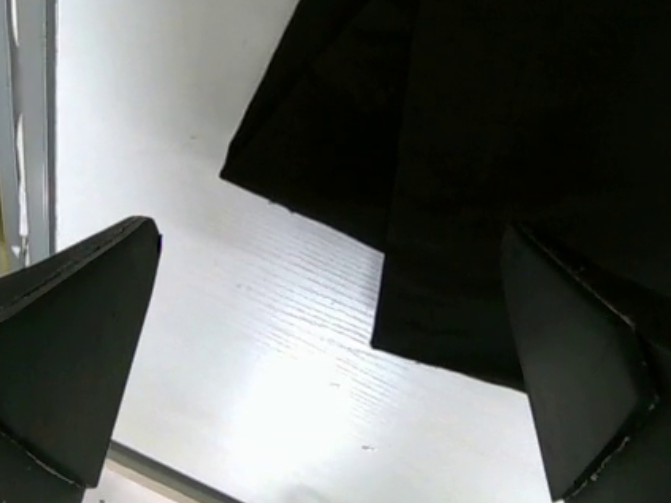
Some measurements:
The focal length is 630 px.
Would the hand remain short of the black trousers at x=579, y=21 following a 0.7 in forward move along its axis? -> No
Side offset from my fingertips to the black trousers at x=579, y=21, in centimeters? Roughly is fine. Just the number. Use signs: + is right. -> +5
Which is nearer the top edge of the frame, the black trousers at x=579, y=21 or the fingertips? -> The black trousers at x=579, y=21
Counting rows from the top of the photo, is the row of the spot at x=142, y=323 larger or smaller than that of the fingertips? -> Larger
